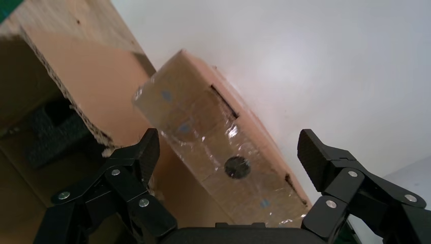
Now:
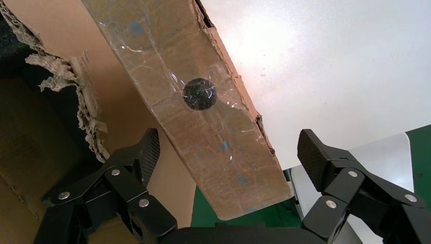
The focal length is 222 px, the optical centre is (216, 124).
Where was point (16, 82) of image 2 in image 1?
[78, 157]
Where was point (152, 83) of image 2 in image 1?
[200, 164]
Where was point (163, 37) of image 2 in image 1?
[204, 131]
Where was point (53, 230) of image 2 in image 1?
on the gripper
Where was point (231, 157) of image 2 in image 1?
[271, 213]
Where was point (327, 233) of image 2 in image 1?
on the gripper
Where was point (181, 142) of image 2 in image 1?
[227, 206]
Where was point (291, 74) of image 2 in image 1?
[312, 112]
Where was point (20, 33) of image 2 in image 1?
[99, 137]
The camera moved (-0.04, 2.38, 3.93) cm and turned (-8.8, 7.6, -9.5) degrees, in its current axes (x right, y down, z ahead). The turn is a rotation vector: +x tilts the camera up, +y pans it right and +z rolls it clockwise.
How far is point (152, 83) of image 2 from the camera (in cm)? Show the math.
Same point in image 1: (200, 164)
Lens distortion: small
Without the rotation = (200, 164) rotated by (8.8, -7.6, 9.5) degrees = (167, 124)
Parallax in y = 124 - 83 = 41 px
Pixels from centre = 124 - 124 = 0 px
Depth = (focal length × move down - pixels from centre × move ahead) / parallax = (222 × 2.38 - 0 × 3.93) / 41 = (528.36 - 0) / 41 = 528.36 / 41 = 12.9 cm
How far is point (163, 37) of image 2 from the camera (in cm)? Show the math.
Same point in image 1: (204, 131)
Lens distortion: small
Without the rotation = (204, 131) rotated by (8.8, -7.6, 9.5) degrees = (176, 92)
Parallax in y = 92 - 37 = 55 px
Pixels from centre = 92 - 124 = -32 px
Depth = (focal length × move down - pixels from centre × move ahead) / parallax = (222 × 2.38 - (-32) × 3.93) / 55 = (528.36 - (-125.76)) / 55 = 654.12 / 55 = 11.9 cm
